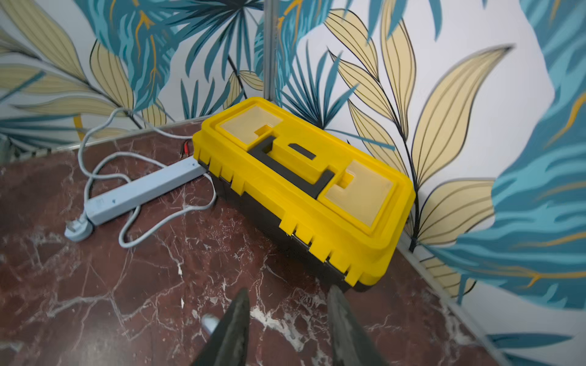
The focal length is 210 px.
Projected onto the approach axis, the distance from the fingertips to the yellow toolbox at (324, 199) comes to 7 inches.
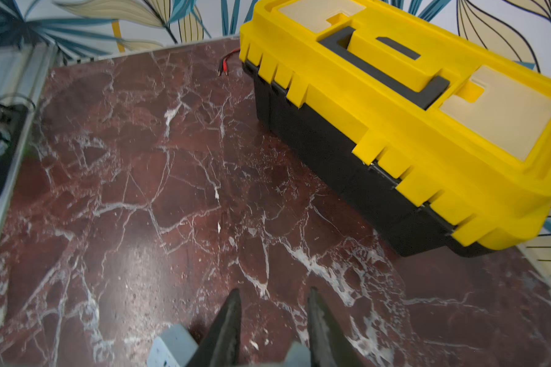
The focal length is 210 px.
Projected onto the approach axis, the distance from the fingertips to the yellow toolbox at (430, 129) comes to 4 inches.
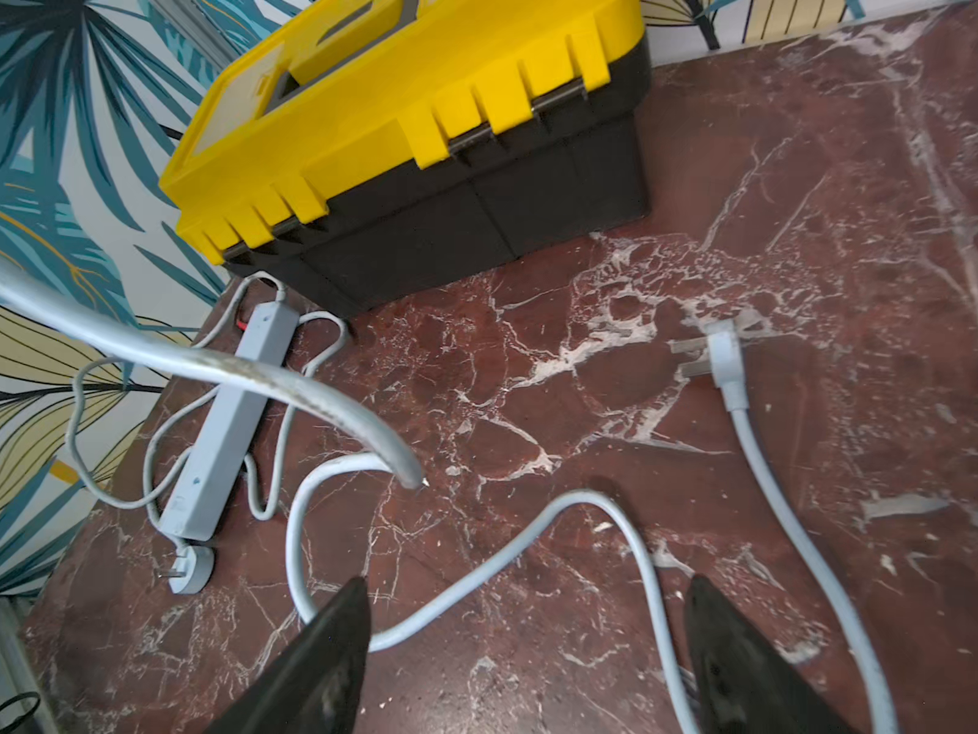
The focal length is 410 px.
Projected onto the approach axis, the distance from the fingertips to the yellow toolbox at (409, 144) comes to 9 inches.
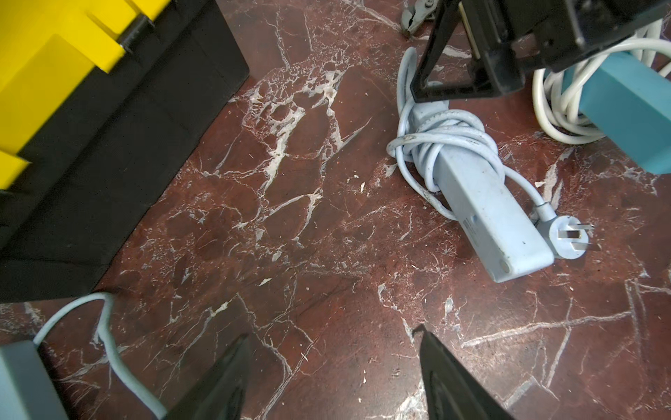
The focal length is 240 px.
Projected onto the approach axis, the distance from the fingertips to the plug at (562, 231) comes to 5 inches.
